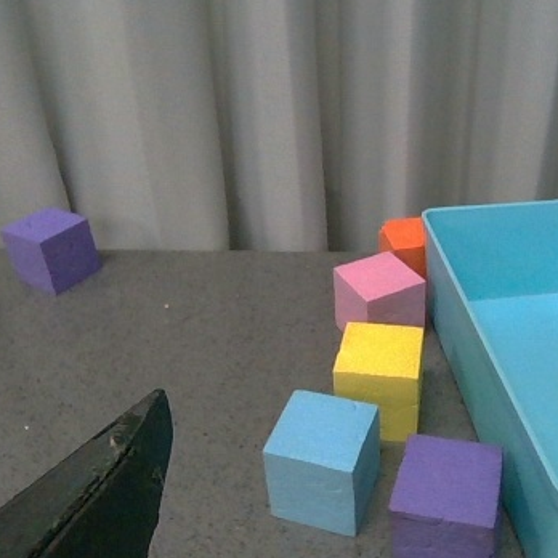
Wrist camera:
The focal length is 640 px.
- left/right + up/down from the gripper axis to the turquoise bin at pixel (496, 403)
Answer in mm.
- Right: 71 mm, down: 206 mm
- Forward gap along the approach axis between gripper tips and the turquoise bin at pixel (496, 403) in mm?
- Approx. 227 mm
